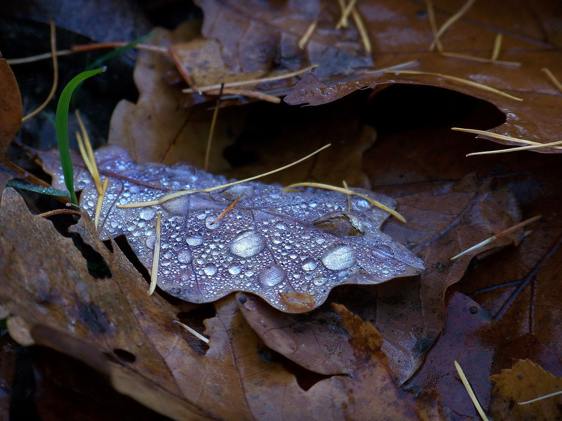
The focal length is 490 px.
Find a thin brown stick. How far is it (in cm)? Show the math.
Position in the image: (250, 81)
Endpoints: (184, 92), (317, 66)
Apparent span = √((317 - 184)² + (92 - 66)²) = 136 px
True span ≈ 3.2 cm
Depth = focal length · true span / apparent span = 490 · 3.2 / 136 = 11.5 cm
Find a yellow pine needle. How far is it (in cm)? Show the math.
Position in the image: (214, 188)
Endpoints: (118, 207), (331, 145)
Apparent span = √((331 - 118)² + (207 - 145)²) = 222 px
True span ≈ 4.3 cm
Depth = focal length · true span / apparent span = 490 · 4.3 / 222 = 9.5 cm
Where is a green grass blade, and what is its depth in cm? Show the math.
Position in the image: (65, 128)
Endpoints: (72, 201), (76, 75)
Apparent span = √((76 - 72)² + (201 - 75)²) = 126 px
True span ≈ 2.4 cm
Depth = focal length · true span / apparent span = 490 · 2.4 / 126 = 9.3 cm
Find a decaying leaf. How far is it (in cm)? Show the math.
Position in the image: (243, 233)
Endpoints: (55, 183), (417, 270)
Apparent span = √((417 - 55)² + (270 - 183)²) = 372 px
True span ≈ 6.9 cm
Depth = focal length · true span / apparent span = 490 · 6.9 / 372 = 9.1 cm
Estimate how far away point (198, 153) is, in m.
0.12
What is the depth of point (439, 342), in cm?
8.6
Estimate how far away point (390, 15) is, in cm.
13.2
